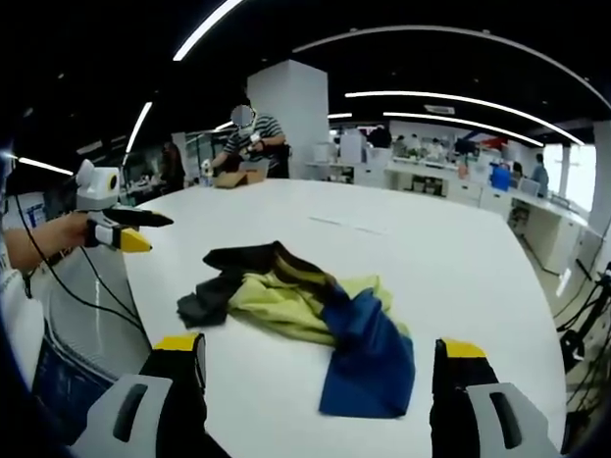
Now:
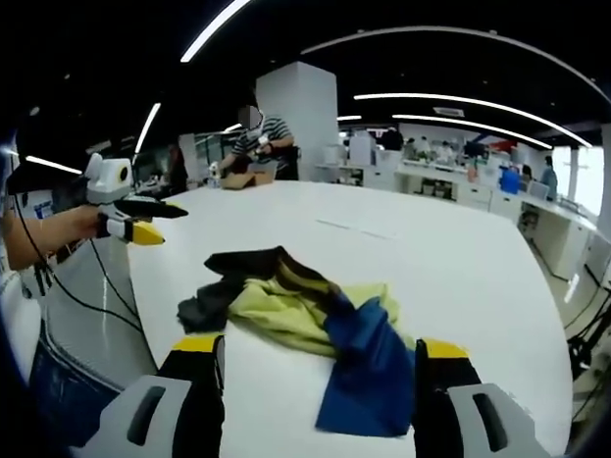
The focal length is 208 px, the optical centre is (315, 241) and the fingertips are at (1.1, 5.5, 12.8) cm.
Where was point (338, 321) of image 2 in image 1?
[334, 310]
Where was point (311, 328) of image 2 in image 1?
[309, 318]
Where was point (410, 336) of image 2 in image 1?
[403, 323]
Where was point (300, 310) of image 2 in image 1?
[298, 302]
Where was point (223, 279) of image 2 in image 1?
[221, 275]
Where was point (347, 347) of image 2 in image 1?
[344, 334]
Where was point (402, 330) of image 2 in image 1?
[395, 317]
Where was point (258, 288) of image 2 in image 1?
[256, 282]
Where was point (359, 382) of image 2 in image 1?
[357, 367]
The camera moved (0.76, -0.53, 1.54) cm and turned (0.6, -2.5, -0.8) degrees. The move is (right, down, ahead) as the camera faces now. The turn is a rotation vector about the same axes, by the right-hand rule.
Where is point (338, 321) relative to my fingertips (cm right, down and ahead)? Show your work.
Match in image 1: (334, 310)
Lens distortion: small
Without the rotation = (334, 310) rotated by (-0.6, 2.5, 0.8) degrees = (342, 313)
Shift in y = 313 − 321 = -8 px, too small to triangulate
Estimated depth ≈ 25.1 cm
Right of the camera ≈ 2.9 cm
Down from the camera ≈ 10.2 cm
Offset = (right, down, depth) − fingertips = (2.9, 10.2, 25.1) − (1.1, 5.5, 12.8) = (1.8, 4.7, 12.3) cm
Is that point where the fingertips would close? no
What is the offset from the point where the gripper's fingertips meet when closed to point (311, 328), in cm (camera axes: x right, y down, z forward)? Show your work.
Match in image 1: (309, 318)
Lens distortion: small
Without the rotation = (309, 318) rotated by (-0.6, 2.5, 0.8) degrees = (317, 320)
Shift in y = 320 − 328 = -8 px, too small to triangulate
Estimated depth ≈ 25.4 cm
Right of the camera ≈ -0.5 cm
Down from the camera ≈ 11.3 cm
Offset = (right, down, depth) − fingertips = (-0.5, 11.3, 25.4) − (1.1, 5.5, 12.8) = (-1.6, 5.8, 12.6) cm
Is that point where the fingertips would close? no
